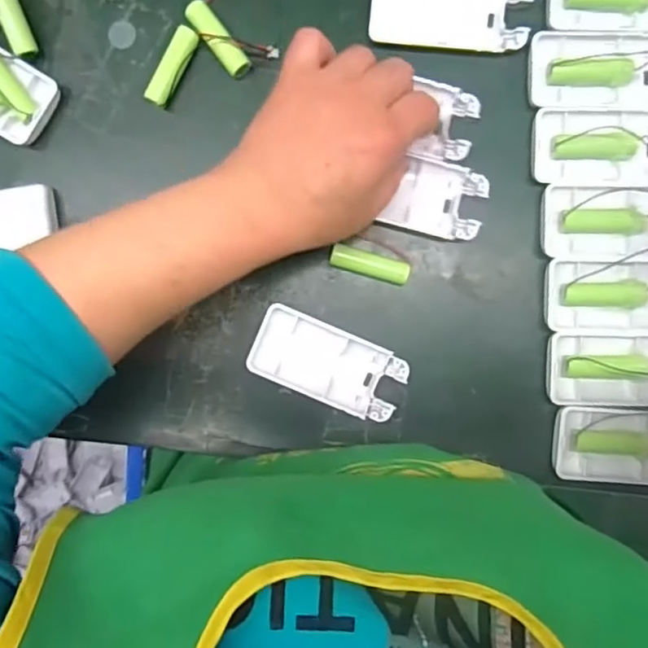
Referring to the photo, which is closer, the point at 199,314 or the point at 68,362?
the point at 68,362

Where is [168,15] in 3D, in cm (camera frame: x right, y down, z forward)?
(-9.7, -19.3, 38.5)

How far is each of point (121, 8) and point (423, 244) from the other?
240 mm

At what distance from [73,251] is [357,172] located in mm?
144

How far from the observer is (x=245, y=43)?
376 mm

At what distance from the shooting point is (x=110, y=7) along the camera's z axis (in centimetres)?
38.5

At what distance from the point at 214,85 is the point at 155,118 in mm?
42

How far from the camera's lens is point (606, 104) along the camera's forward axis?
372mm

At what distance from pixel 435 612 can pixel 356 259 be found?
0.679ft

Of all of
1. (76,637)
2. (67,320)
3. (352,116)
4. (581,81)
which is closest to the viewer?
(76,637)

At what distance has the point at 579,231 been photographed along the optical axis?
1.230 feet

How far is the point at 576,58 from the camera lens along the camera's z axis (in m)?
0.369

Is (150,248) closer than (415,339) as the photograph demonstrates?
Yes

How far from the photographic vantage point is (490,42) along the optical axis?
373 millimetres

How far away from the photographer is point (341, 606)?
232mm

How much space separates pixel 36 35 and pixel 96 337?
0.214m

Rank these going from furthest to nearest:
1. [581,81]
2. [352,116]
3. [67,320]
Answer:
[581,81] → [352,116] → [67,320]

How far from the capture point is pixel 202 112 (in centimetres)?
38.7

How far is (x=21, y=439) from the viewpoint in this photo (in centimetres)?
29.5

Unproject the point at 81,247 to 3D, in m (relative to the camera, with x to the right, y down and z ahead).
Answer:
(-0.116, -0.037, 0.293)

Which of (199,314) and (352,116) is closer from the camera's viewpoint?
(352,116)

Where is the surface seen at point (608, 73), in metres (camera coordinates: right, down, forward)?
(0.172, -0.151, 0.371)

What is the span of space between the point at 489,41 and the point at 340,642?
339mm
